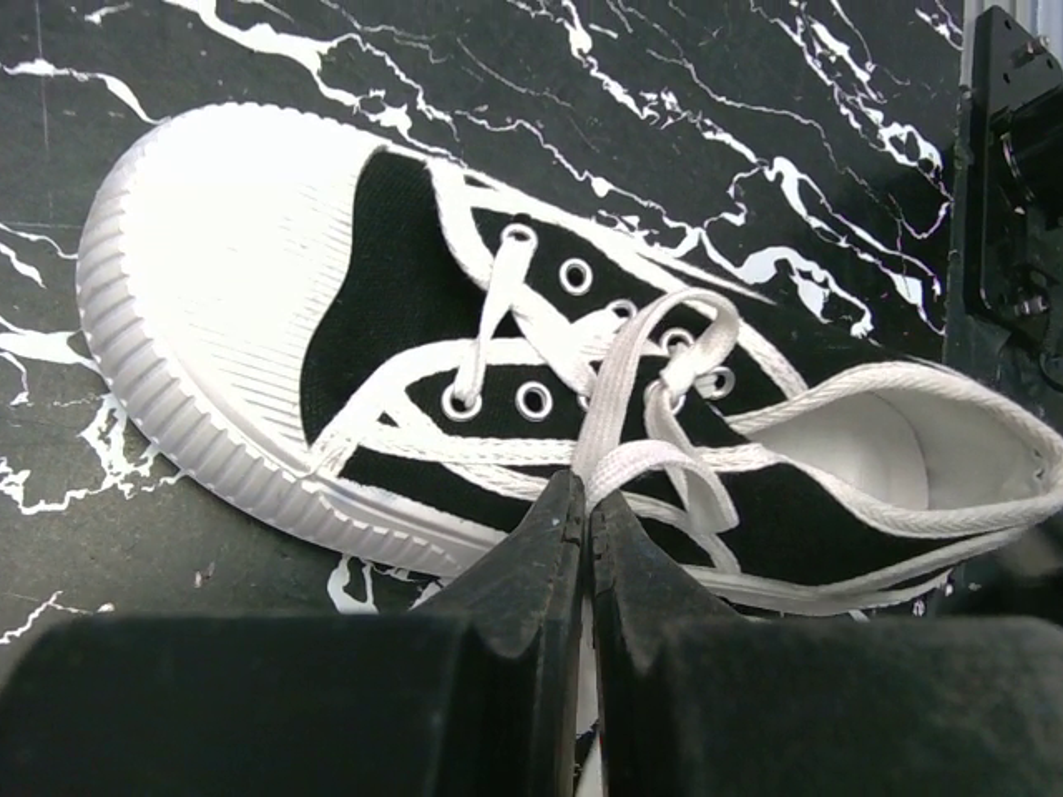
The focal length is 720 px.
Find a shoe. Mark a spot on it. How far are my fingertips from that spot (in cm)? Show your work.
Where the fingertips would meet: at (585, 491), depth ≈ 14.9 cm
Shoe: at (357, 314), depth ≈ 15.0 cm
Forward = object depth - fingertip depth = 15.0 - 14.9 = 0.1 cm
Right of the fingertips ≈ -4.8 cm
Down from the fingertips ≈ -3.7 cm
Distance = √(forward² + right² + down²) = √(0.1² + (-4.8)² + (-3.7)²) = 6.1 cm
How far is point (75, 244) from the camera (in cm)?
16.3
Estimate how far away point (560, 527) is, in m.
0.11
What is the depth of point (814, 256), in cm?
28.7
